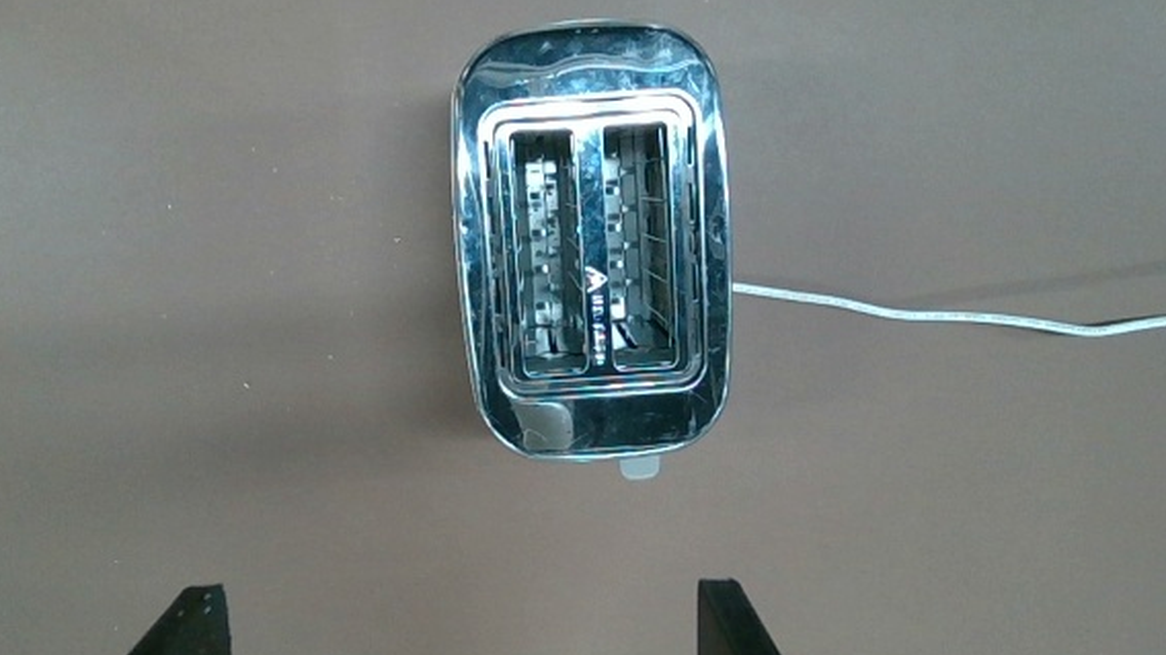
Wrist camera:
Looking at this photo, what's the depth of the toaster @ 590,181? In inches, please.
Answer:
17.5
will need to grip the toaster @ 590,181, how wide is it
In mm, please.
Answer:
155
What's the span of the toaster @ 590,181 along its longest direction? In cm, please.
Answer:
24.6
